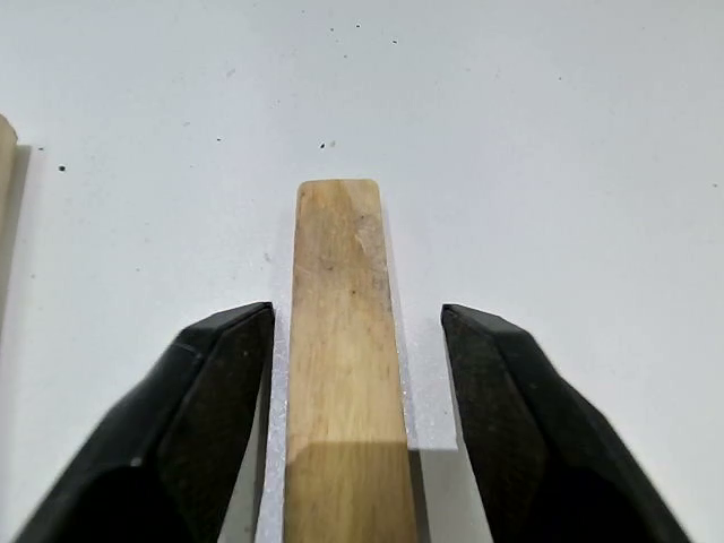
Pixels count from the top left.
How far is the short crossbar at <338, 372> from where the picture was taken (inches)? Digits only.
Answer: 3.3
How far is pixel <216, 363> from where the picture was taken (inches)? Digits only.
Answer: 2.8
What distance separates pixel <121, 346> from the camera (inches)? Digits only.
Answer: 4.0
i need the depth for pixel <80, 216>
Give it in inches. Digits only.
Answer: 4.6
